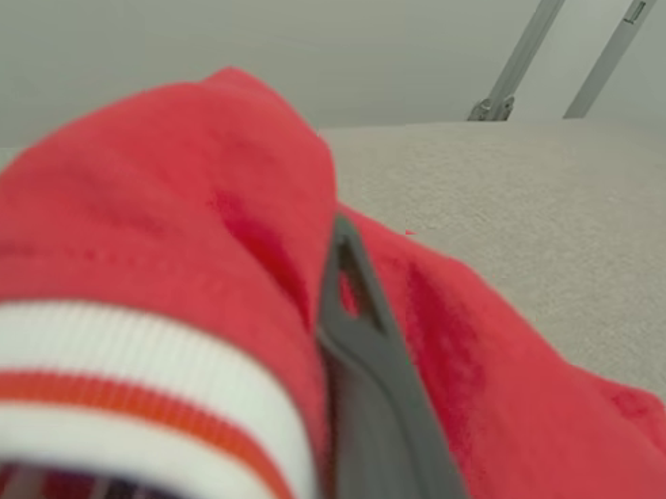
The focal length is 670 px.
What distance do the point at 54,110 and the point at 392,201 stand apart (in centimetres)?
41.2

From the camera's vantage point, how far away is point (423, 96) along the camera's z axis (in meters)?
1.043

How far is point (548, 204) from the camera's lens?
0.455 metres

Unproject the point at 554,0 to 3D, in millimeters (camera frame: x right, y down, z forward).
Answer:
(373, -422, 1100)

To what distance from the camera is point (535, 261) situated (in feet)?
1.253

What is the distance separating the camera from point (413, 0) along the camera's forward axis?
0.870 meters

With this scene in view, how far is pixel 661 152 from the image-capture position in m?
0.647

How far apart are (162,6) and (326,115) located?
0.321 m

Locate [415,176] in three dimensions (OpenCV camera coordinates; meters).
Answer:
(0.053, -0.048, 0.433)

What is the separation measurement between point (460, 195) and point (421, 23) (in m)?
0.569

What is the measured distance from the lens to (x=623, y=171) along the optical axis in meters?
0.564

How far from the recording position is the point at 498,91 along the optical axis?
117.4 cm

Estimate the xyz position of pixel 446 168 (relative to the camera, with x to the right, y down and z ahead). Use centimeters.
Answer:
(7.8, -5.6, 46.1)

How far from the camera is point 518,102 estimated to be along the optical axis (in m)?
1.217

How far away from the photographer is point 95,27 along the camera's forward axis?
610mm
